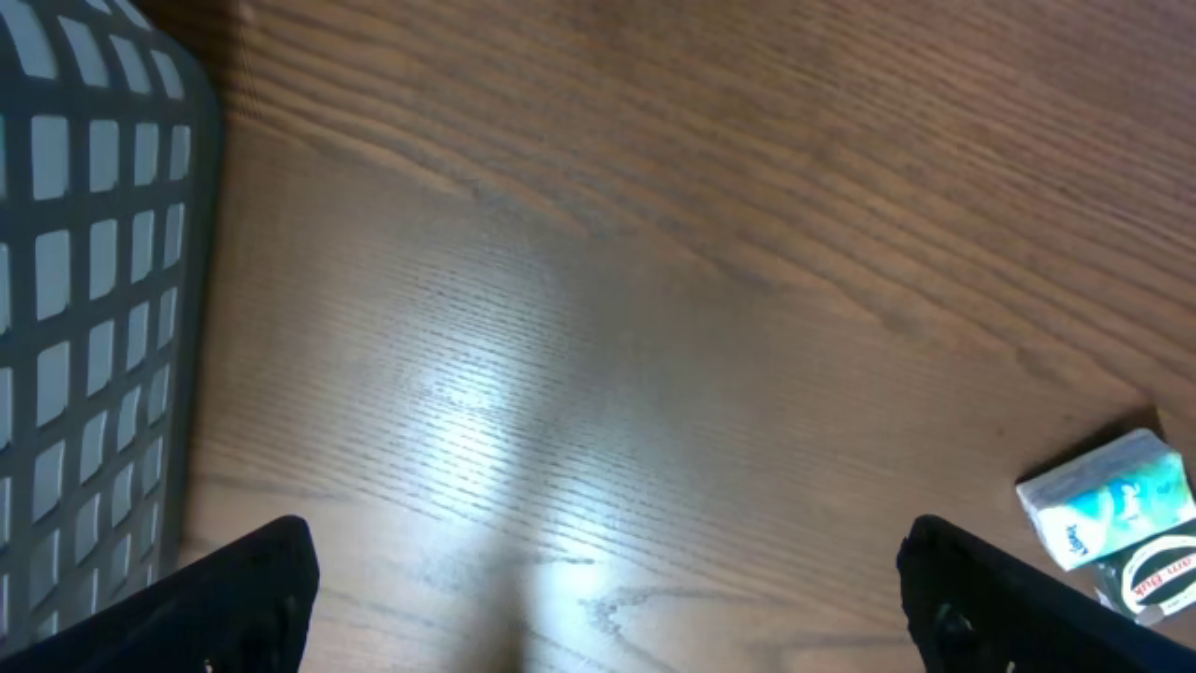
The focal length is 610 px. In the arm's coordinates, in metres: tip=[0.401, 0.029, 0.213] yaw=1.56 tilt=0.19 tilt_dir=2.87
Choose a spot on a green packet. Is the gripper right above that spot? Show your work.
Green packet: at (1110, 498)
Where the gripper would land: (577, 289)
Gap right in the image ~ 0.287 m
Gap up in the image ~ -0.109 m
Image right, in the arm's axes = (cos(yaw), sin(yaw)) = (cos(1.56), sin(1.56)) = (0.011, 1.000)
Image up, in the arm's axes = (-sin(yaw), cos(yaw)) = (-1.000, 0.011)
Move = gap right * image right + gap up * image up = 0.287 * (0.011, 1.000) + (-0.109) * (-1.000, 0.011) = (0.112, 0.286) m
Goal = tip + move = (0.401, 0.029) + (0.112, 0.286) = (0.513, 0.315) m
Distance to move = sqrt(0.112**2 + 0.286**2) = 0.307 m
Lined up (within 0.02 m)? 0.307 >= 0.02, so no
